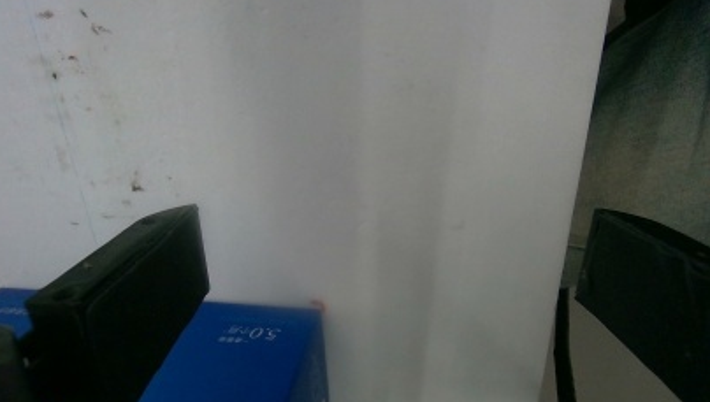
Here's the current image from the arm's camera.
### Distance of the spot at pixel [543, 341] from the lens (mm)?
about 233 millimeters

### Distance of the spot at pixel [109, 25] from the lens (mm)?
about 201 millimeters

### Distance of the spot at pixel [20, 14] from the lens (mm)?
about 206 millimeters

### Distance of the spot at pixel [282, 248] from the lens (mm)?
about 233 millimeters

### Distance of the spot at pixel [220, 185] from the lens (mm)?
about 224 millimeters

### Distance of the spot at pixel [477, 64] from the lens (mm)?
about 186 millimeters

